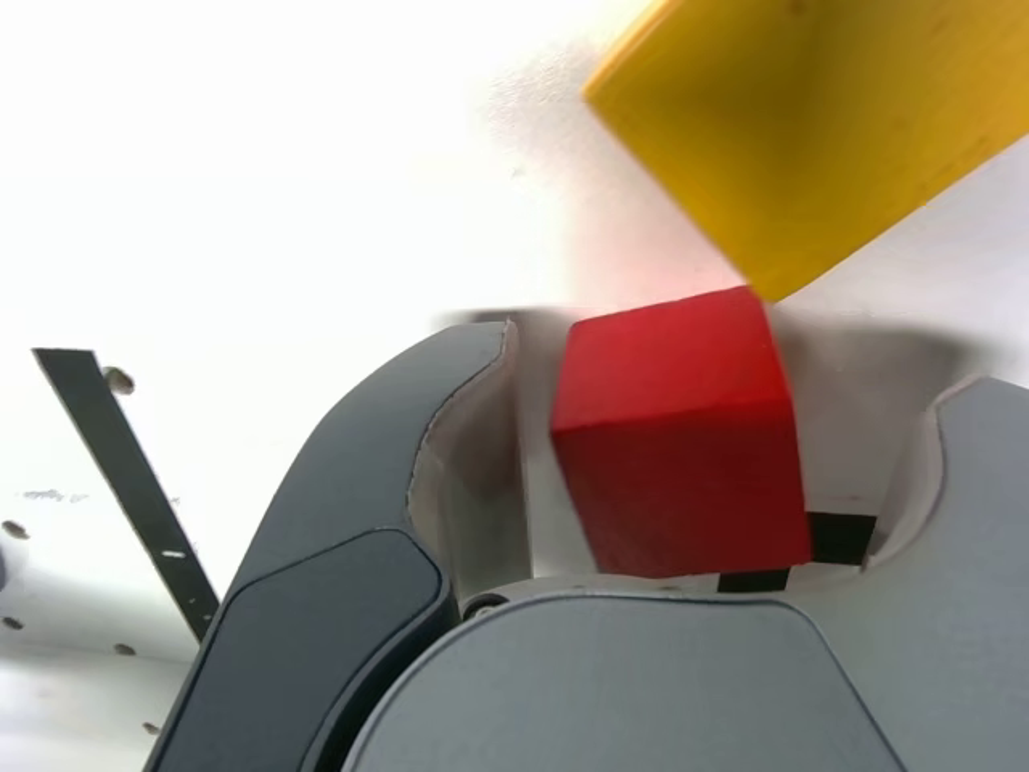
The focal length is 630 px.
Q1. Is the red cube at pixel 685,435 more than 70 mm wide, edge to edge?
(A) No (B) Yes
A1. (A)

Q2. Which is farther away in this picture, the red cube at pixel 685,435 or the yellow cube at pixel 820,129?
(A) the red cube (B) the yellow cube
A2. (A)

